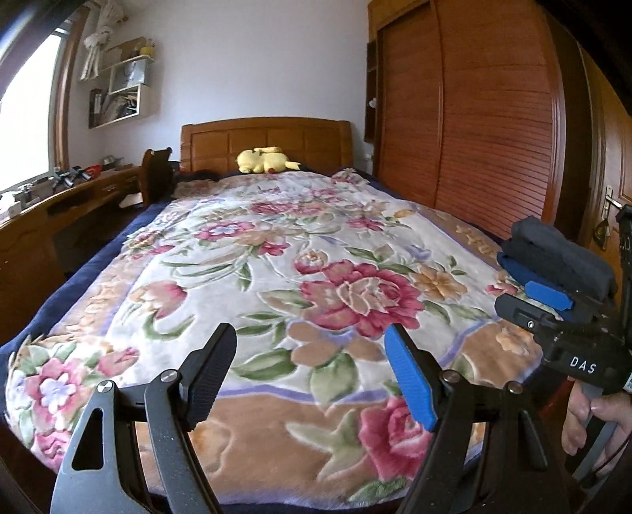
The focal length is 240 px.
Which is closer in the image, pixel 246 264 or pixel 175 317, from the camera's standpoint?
pixel 175 317

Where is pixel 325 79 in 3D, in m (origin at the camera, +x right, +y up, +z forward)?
(0.135, 1.569, 1.610)

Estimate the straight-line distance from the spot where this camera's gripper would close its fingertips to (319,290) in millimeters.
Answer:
367

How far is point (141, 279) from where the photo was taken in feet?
1.642

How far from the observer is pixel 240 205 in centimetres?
110.0

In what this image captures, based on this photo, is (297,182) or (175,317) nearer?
(175,317)

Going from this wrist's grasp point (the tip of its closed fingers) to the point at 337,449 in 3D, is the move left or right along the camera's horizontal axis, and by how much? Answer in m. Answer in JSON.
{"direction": "right", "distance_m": 0.030}

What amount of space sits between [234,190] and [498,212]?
1.382 m

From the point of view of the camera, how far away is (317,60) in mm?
1514

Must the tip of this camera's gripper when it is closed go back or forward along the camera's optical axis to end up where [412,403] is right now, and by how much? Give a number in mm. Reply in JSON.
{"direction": "back", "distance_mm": 55}

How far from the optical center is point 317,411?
0.816 ft

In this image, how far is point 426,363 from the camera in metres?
0.080

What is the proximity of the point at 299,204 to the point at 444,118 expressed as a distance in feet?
2.881

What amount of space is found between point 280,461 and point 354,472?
76 mm

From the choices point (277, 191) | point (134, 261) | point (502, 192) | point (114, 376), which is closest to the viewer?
point (114, 376)

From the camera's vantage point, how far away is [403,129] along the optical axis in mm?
1293

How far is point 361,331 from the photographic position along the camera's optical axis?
0.388 m

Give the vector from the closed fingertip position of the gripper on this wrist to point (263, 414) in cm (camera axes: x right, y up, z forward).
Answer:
(-5.3, -13.8, 11.0)

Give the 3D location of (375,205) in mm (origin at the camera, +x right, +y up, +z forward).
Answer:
(287, 262, 1016)

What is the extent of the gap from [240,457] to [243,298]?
1.035 feet

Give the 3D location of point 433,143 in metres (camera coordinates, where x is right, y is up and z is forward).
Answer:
(0.662, 0.648, 1.052)

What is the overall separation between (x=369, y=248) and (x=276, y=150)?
129.2cm

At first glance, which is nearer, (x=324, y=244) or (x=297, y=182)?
(x=324, y=244)

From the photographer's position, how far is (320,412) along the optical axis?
0.247 meters

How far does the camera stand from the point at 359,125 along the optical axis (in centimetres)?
185.1

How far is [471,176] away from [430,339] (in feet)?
2.899

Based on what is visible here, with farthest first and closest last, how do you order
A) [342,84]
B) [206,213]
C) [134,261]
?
1. [342,84]
2. [206,213]
3. [134,261]
